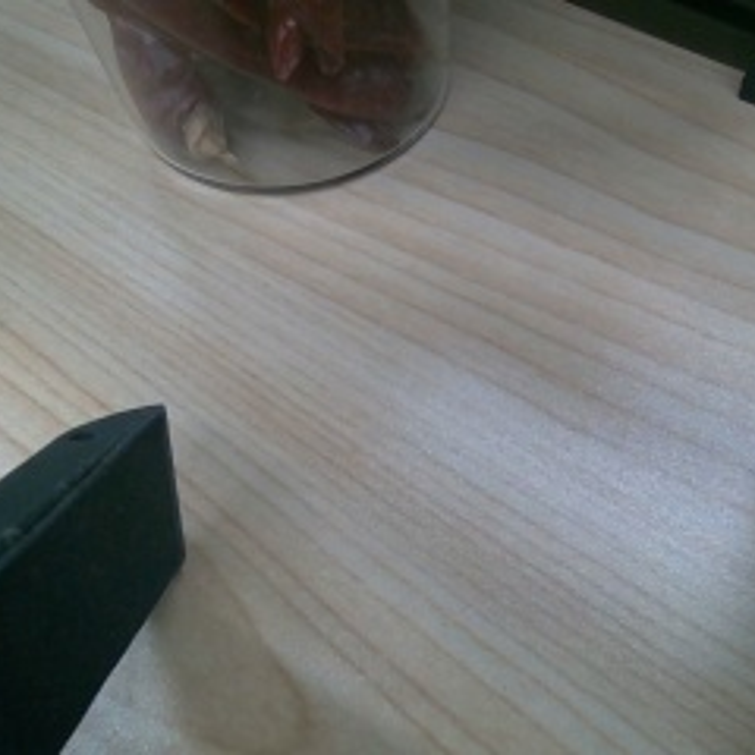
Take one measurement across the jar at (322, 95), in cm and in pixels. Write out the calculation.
Actual size ≈ 5.8 cm
Edges: (121, 95), (445, 95)
Apparent size = 445 − 121 = 324 px
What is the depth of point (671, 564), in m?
0.095
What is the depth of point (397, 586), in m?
0.093
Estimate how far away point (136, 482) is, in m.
0.073
